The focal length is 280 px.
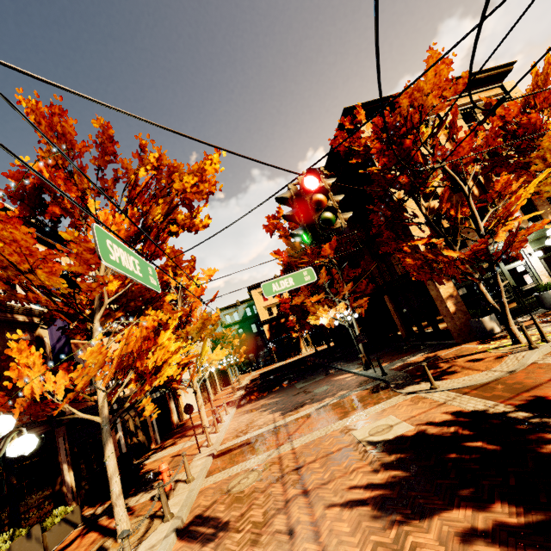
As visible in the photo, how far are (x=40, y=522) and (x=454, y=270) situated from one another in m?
15.9

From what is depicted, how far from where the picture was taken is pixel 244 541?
5199 millimetres

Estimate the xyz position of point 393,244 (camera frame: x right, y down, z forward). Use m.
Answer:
(5.06, -1.31, 11.85)

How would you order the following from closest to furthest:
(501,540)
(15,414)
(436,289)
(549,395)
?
(501,540) < (15,414) < (549,395) < (436,289)

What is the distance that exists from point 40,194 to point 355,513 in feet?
35.7

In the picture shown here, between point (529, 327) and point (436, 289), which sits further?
point (436, 289)

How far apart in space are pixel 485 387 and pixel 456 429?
2.39 meters

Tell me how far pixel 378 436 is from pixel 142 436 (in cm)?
1431

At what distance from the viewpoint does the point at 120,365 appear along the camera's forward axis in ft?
22.5

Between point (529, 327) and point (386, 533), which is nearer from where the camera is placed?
point (386, 533)

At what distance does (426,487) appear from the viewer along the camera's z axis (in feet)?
15.7

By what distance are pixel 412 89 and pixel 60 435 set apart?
17257 millimetres

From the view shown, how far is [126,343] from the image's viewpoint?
671 centimetres

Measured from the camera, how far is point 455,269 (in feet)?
33.3

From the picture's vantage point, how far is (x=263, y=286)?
8.52m

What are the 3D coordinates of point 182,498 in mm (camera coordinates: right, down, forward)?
(-2636, 6279, 7773)

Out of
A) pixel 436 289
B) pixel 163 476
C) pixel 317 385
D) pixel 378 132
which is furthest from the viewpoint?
pixel 317 385

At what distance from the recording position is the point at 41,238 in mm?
12586

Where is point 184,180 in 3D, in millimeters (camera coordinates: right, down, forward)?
(-3055, -3200, 9266)

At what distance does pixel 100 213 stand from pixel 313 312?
1308cm

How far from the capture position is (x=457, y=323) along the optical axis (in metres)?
13.3

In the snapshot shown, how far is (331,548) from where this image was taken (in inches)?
168

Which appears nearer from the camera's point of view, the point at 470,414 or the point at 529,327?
the point at 470,414
